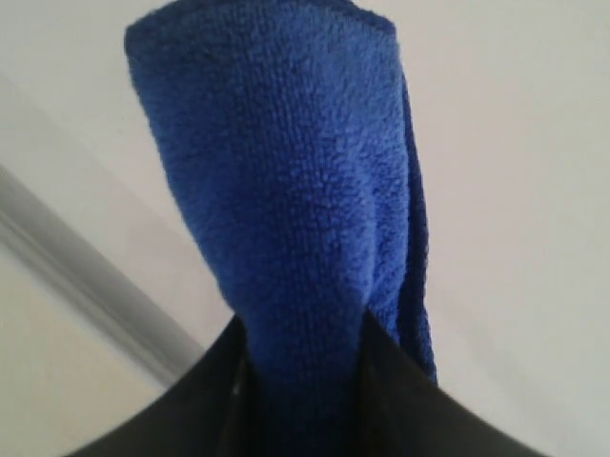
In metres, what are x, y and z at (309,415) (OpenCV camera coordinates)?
(0.001, 0.039, 0.089)

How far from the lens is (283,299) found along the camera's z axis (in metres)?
0.086

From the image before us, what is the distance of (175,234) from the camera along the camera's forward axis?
0.183 meters

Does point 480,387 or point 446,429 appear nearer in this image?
point 446,429

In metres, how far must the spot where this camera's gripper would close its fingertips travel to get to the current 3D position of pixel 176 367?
0.094

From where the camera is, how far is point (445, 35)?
0.587 feet

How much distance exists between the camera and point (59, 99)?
17.1cm

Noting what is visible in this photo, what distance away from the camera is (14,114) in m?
0.170

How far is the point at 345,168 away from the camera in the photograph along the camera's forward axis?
0.090 meters

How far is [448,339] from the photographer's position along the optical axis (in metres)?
0.200

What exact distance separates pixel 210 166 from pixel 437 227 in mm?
129

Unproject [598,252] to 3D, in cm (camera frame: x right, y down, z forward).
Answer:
(12.4, 1.8, 20.0)

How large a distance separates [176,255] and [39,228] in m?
0.051

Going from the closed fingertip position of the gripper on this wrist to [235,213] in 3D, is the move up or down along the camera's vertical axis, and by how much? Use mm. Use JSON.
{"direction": "up", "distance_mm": 31}

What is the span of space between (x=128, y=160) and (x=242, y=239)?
4.29 inches

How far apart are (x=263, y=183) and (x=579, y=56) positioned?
164mm

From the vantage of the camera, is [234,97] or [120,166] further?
[120,166]

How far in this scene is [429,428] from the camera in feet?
0.229

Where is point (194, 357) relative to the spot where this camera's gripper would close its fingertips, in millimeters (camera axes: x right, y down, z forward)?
(-44, 28, 72)

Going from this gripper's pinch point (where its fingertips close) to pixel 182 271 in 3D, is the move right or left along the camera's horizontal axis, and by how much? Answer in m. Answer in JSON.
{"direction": "left", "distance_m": 0.047}

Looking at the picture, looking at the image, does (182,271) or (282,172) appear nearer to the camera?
(282,172)

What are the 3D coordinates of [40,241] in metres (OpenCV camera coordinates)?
(-0.099, 0.012, 0.178)

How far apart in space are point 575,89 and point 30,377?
24.3 centimetres

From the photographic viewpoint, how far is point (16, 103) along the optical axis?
0.169m

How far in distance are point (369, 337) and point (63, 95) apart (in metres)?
0.140
